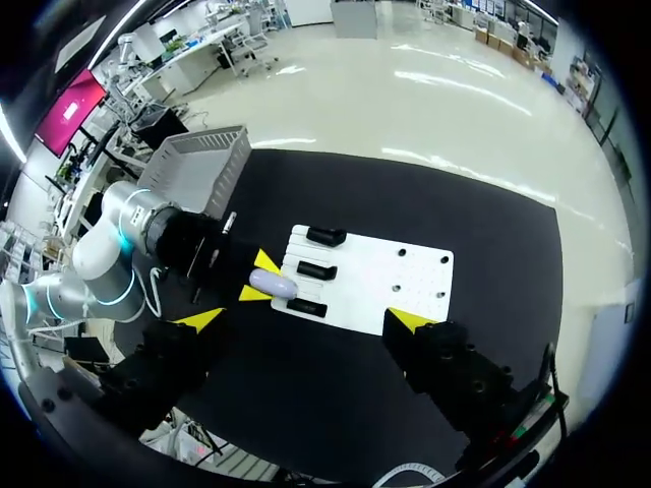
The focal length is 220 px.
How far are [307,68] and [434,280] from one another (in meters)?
2.82

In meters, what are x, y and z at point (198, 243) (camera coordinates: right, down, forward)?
(-0.144, 0.008, 0.244)

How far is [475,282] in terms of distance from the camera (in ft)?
0.98

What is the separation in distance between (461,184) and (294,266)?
1.256 ft

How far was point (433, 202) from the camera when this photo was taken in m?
0.37

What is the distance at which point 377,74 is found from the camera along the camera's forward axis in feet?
5.93

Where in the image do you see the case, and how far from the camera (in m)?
[273,286], 0.220 m

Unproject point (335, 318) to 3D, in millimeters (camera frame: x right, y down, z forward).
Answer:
(34, 130, 325)

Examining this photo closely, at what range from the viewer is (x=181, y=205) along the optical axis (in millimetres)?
495

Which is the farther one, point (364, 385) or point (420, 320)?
point (364, 385)

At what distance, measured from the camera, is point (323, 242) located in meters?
0.35

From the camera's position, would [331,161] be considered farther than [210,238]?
Yes

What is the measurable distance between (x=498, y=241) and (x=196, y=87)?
422.6 centimetres

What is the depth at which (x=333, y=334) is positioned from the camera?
320 mm

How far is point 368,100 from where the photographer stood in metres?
1.64

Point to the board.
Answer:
[387,268]

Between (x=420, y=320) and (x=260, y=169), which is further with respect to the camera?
(x=260, y=169)

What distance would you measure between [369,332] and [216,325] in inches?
11.09

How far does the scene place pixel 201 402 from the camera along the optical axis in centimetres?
30.1
